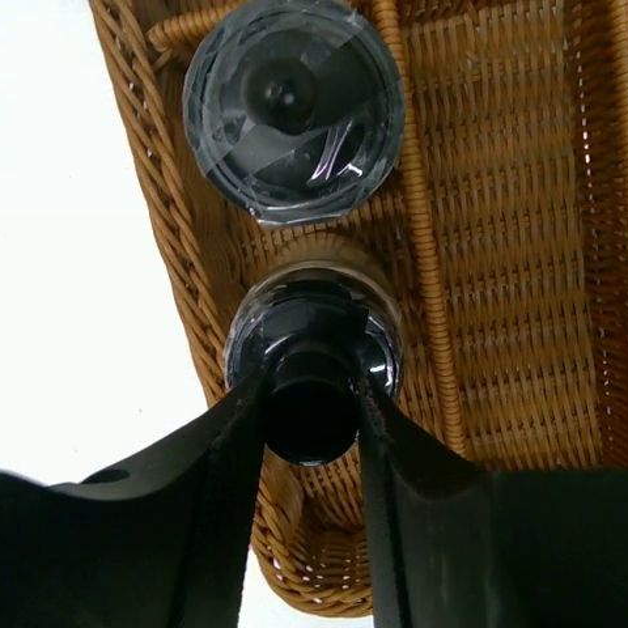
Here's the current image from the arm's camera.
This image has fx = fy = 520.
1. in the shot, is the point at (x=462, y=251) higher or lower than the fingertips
Higher
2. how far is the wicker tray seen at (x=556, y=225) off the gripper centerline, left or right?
Right: 115 millimetres
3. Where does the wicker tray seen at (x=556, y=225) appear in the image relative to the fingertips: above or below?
Above
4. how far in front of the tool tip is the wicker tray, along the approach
112 millimetres
